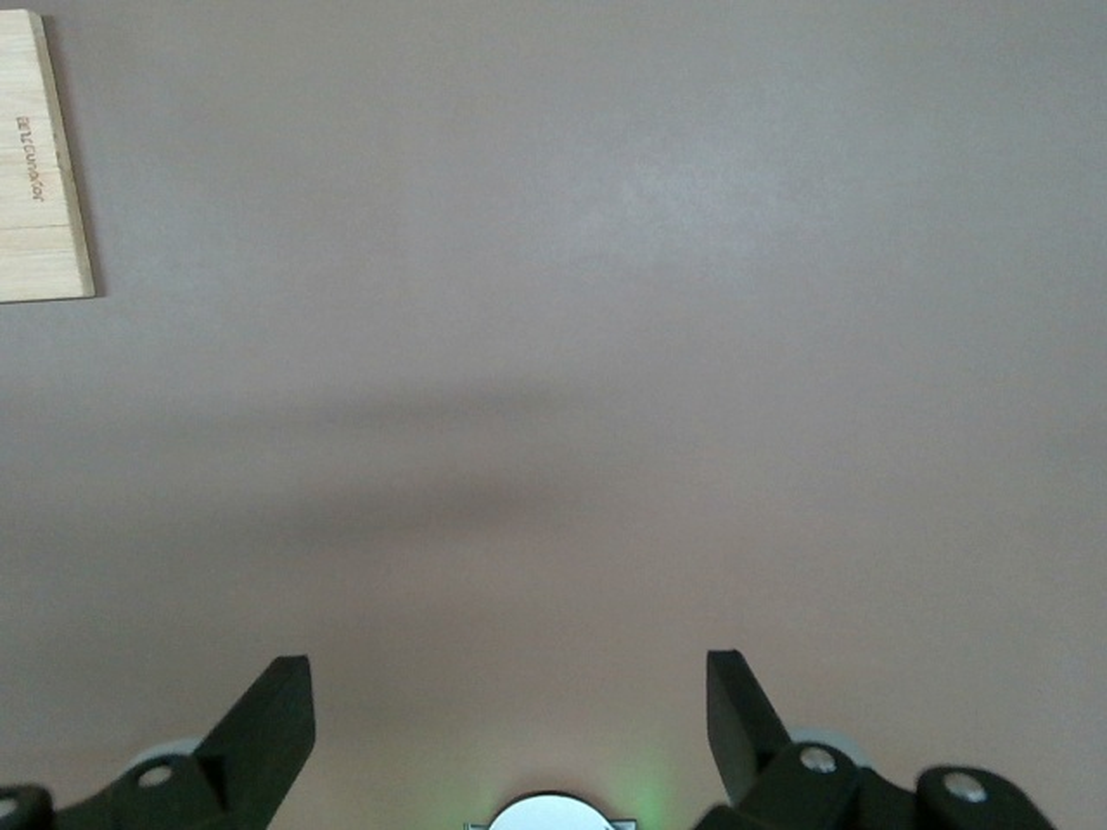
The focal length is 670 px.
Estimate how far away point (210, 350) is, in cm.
62.9
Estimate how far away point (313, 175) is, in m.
0.595
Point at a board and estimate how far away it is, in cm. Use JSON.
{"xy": [45, 163], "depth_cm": 57.9}
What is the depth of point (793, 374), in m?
0.619
